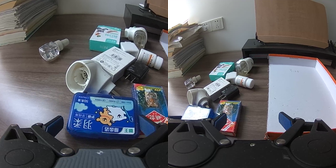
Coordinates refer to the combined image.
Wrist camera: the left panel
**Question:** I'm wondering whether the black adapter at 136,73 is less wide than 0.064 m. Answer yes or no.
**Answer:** Yes

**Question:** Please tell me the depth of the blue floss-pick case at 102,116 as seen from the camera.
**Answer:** 0.129 m

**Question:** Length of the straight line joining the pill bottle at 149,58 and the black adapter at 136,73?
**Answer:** 0.062 m

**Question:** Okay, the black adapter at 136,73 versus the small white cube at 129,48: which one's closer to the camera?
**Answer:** The black adapter

